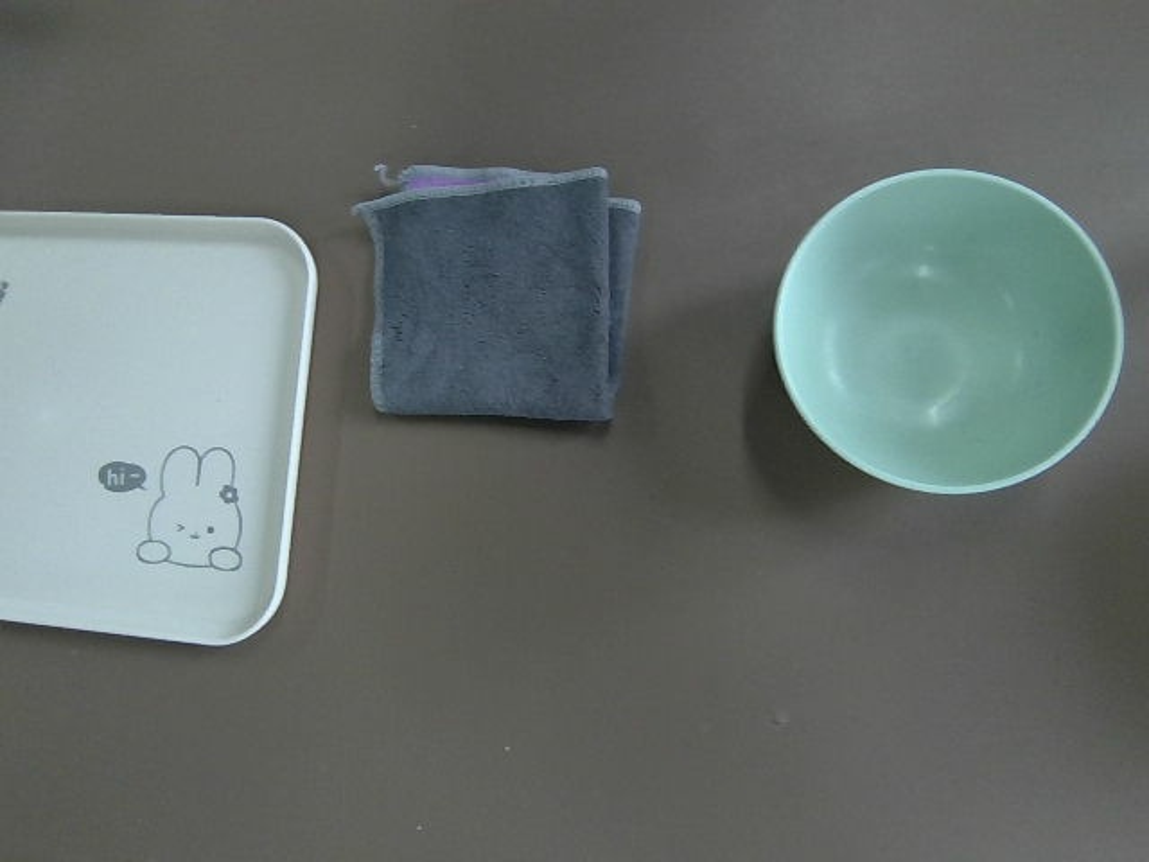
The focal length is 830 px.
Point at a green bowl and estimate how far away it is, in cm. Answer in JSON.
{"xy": [947, 313], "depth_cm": 38.1}
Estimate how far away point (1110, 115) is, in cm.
38.9
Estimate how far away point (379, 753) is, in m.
0.408
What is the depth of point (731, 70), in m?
0.419
